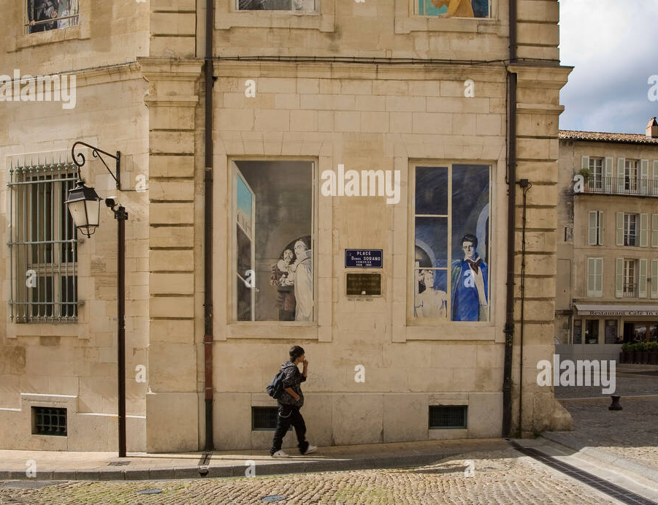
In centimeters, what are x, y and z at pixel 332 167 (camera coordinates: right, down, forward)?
(6, -128, 1167)

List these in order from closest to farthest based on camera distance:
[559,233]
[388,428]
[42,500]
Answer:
[42,500]
[388,428]
[559,233]

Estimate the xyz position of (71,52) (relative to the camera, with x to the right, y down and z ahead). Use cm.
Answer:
(-427, -332, 1291)

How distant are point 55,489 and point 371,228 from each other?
17.9 feet

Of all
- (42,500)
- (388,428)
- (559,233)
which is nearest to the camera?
(42,500)

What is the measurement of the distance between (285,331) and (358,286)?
1.27 metres

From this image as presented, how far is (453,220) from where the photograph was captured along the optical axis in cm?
1184

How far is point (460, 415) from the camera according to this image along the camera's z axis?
38.6ft

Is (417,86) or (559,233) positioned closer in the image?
(417,86)

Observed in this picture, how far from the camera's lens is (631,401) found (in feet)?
50.7

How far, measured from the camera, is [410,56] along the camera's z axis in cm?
1169

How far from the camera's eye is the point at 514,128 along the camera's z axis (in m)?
11.6

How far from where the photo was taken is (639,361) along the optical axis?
31.2 metres

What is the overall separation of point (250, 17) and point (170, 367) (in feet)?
17.8

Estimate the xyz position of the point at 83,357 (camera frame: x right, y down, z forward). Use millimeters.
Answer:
(-3918, 1663, 12672)

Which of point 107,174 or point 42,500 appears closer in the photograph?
point 42,500

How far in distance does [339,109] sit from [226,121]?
1723mm

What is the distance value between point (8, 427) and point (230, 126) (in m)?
6.37

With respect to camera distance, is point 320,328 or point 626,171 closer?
point 320,328

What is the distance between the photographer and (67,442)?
12695mm

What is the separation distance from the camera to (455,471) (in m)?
9.54

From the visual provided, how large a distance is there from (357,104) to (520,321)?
411 centimetres

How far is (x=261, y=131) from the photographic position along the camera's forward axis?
11.7 metres
